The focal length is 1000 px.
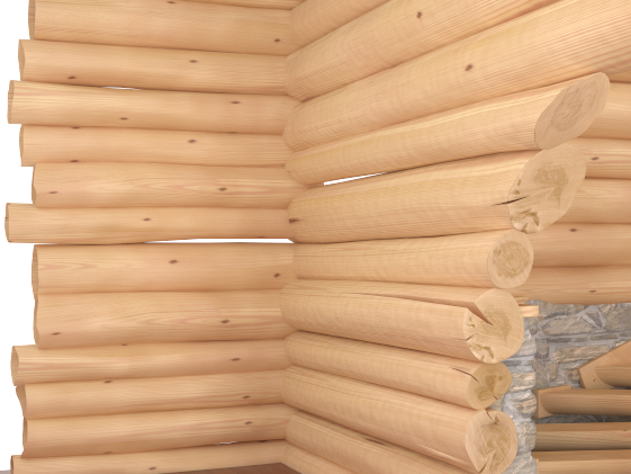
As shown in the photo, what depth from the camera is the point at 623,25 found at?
15.8 ft

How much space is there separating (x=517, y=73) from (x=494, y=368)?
5.87 ft

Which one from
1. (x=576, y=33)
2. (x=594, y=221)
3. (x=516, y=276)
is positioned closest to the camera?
(x=576, y=33)

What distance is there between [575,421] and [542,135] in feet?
10.7

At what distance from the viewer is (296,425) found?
873 cm

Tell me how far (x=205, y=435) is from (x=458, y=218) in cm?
341

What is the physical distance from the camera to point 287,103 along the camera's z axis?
8.86m

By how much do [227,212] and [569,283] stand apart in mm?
2963

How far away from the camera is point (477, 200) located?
6133mm

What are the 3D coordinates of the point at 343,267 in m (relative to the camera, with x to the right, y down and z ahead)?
(0.22, 0.24, 7.97)

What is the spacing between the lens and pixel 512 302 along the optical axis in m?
6.16

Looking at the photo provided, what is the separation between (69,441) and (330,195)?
9.70 feet

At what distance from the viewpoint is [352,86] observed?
7703 millimetres

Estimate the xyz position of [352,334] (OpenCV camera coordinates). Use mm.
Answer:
(282, 747, 7595)

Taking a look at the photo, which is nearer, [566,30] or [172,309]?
[566,30]

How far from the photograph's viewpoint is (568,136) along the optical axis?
562cm

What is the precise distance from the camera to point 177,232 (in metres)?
8.60

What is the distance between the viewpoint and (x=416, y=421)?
259 inches

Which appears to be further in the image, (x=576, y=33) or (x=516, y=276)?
(x=516, y=276)

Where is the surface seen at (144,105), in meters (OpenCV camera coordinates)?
(-1.43, -1.10, 8.33)

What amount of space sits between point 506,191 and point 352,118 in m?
2.05

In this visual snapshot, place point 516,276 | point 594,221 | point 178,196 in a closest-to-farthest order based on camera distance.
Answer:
point 516,276
point 594,221
point 178,196
